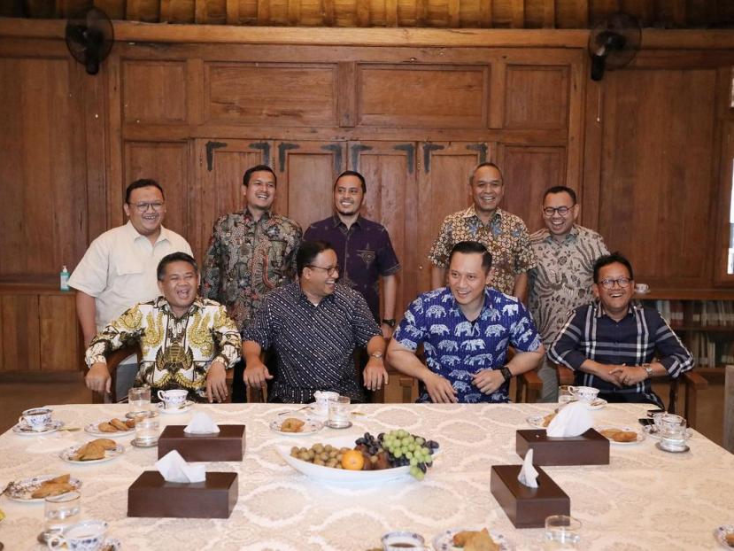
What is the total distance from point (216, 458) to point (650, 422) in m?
1.47

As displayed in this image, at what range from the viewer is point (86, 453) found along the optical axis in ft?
6.46

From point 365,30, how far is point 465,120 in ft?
3.67

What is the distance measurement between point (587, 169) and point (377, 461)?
186 inches

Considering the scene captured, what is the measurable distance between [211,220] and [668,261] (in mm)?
4014

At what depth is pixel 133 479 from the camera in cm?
184

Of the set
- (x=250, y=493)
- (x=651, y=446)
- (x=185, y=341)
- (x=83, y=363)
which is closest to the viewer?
(x=250, y=493)

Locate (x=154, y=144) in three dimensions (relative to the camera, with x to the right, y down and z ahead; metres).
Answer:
(-1.80, -1.11, 5.80)

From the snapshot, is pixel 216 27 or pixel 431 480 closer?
pixel 431 480

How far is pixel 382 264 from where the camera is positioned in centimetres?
434

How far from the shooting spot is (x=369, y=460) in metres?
1.81

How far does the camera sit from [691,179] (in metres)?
5.95

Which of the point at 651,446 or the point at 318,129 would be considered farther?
the point at 318,129

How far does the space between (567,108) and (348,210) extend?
8.72 ft

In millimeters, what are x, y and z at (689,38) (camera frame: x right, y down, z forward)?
(2708, -1990, 5748)

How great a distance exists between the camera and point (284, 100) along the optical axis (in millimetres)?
5765

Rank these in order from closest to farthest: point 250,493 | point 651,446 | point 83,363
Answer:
point 250,493, point 651,446, point 83,363

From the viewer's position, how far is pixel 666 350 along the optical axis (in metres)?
3.25

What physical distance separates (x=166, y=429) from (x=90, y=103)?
176 inches

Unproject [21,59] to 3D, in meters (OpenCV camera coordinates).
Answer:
(-2.91, -1.82, 5.76)

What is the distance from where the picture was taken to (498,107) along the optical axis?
18.9ft

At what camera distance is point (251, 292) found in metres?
4.11
